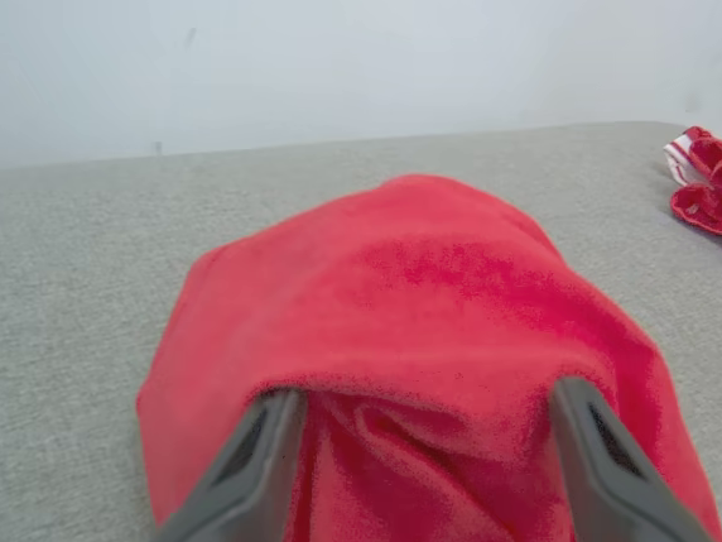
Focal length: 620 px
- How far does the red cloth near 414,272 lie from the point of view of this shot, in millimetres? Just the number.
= 116
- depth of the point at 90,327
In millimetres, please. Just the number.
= 220
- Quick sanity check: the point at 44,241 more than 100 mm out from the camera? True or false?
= True
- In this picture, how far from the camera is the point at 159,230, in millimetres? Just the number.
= 277
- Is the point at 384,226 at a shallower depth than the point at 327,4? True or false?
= True
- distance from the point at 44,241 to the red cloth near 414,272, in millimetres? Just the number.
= 198
